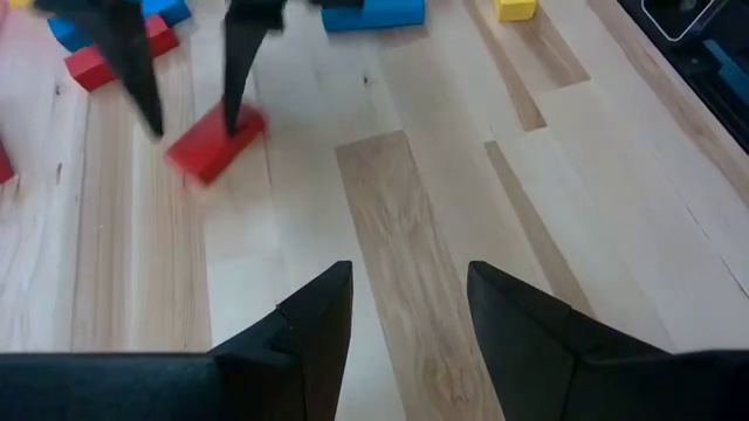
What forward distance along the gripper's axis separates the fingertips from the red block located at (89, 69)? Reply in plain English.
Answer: About 0.191 m, forward only.
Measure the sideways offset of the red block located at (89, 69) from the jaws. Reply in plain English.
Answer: Approximately 0.218 m left.
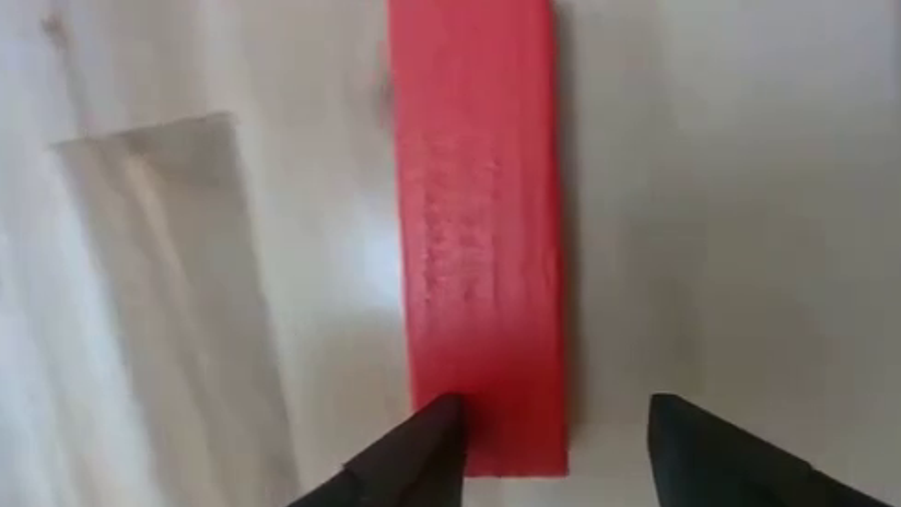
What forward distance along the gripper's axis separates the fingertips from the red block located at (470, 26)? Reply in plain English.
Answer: About 0.011 m, forward only.
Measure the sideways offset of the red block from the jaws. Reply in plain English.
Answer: Approximately 0.016 m left.
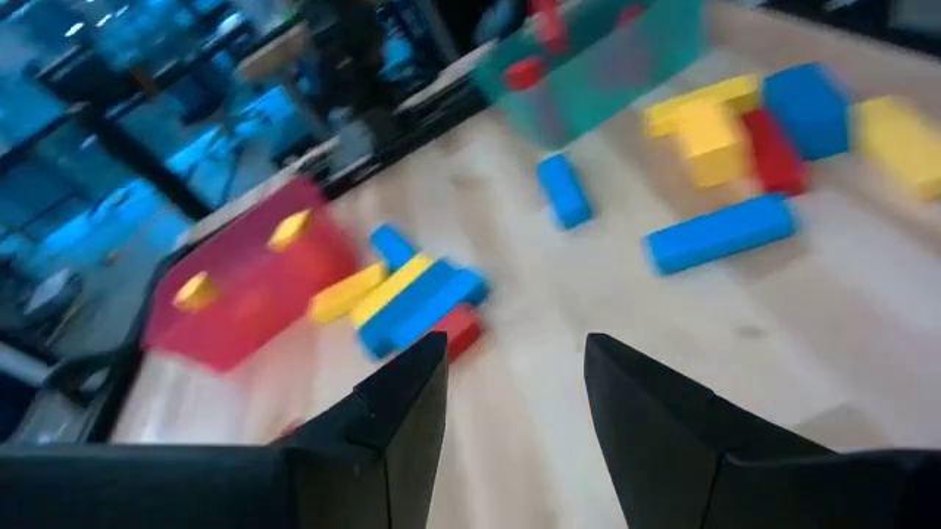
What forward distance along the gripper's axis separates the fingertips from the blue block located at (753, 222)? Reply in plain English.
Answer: About 0.158 m, forward only.
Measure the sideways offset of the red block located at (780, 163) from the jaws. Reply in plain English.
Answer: Approximately 0.168 m right.
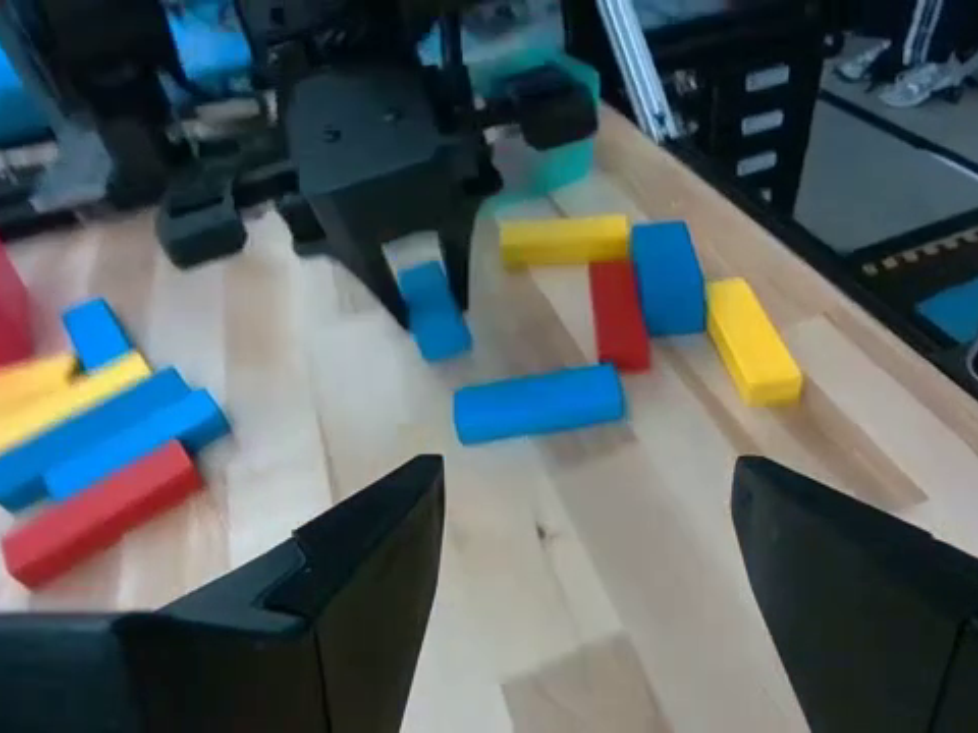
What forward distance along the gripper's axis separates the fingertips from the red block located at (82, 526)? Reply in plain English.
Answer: About 0.133 m, forward only.
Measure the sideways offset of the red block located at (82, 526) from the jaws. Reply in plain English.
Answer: Approximately 0.196 m left.
